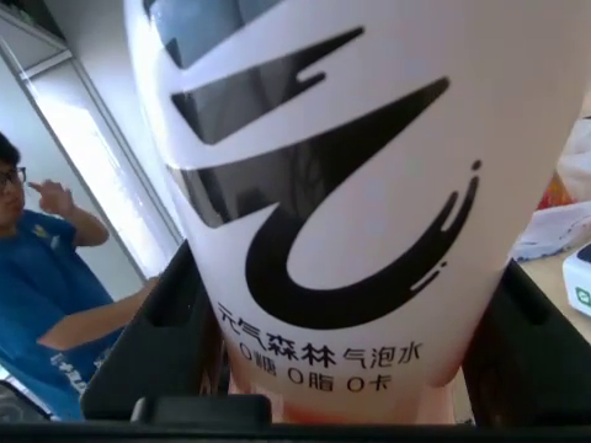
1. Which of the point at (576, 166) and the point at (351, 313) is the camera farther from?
The point at (576, 166)
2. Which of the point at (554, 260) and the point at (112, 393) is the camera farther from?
The point at (554, 260)
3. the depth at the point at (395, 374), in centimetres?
Approx. 7.4 cm
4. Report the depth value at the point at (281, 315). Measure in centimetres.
Approx. 6.7 cm
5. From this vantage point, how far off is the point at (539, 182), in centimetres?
Approx. 6.0 cm
